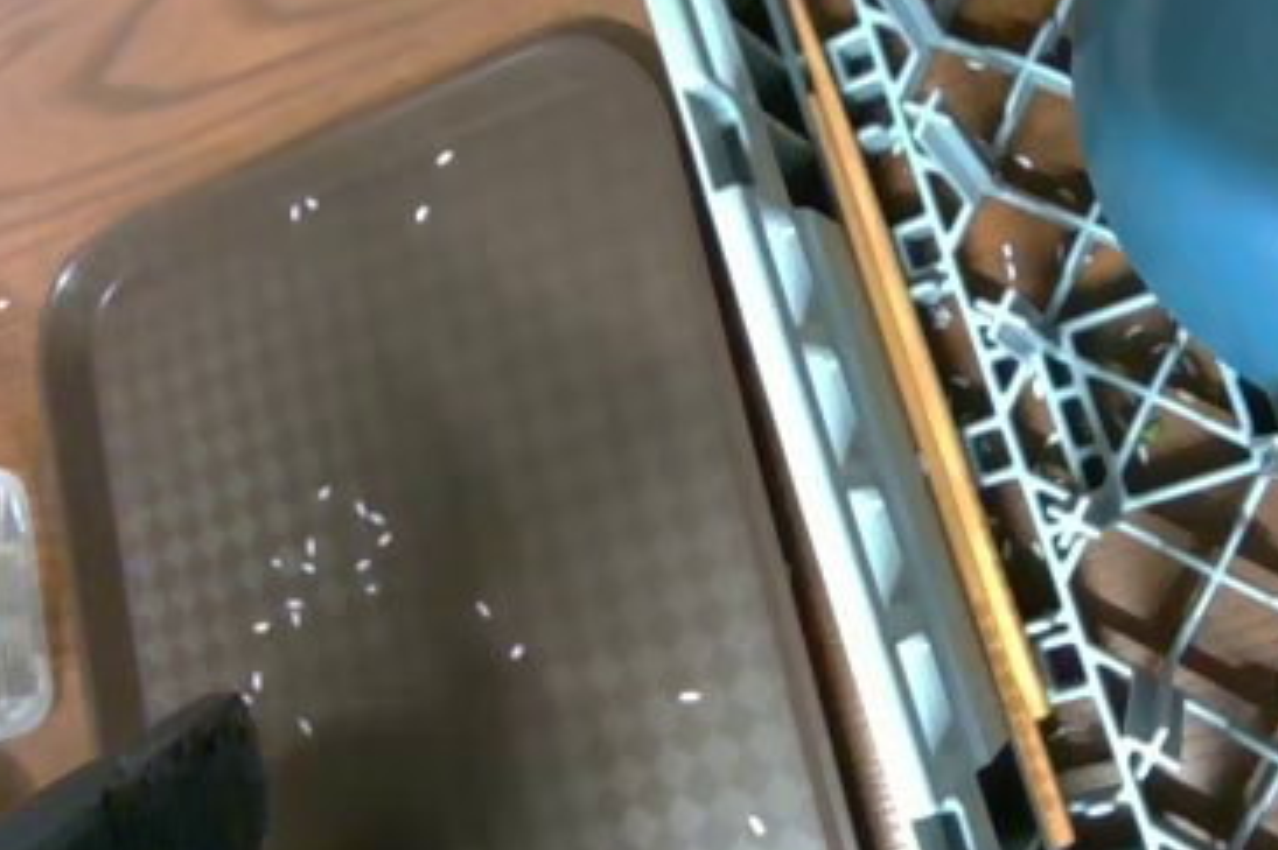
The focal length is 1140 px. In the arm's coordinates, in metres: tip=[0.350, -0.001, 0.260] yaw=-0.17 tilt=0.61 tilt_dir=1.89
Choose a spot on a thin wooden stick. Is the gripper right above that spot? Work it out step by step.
Thin wooden stick: at (1013, 669)
Where the gripper would land: (1090, 575)
Gap right in the picture ≈ -0.020 m
Gap up in the picture ≈ -0.025 m
Picture right, in the arm's axes = (cos(yaw), sin(yaw)) = (cos(-0.17), sin(-0.17)) = (0.986, -0.169)
Picture up, in the arm's axes = (-sin(yaw), cos(yaw)) = (0.169, 0.986)
Move = gap right × picture right + gap up × picture up = -0.020 × (0.986, -0.169) + (-0.025) × (0.169, 0.986) = (-0.024, -0.021) m
Target = tip + move = (0.350, -0.001) + (-0.024, -0.021) = (0.326, -0.022) m
Length of the move = √((-0.024)² + (-0.021)²) = 0.032 m
Lined up (within 0.02 m)? 0.032 ≥ 0.02, so no
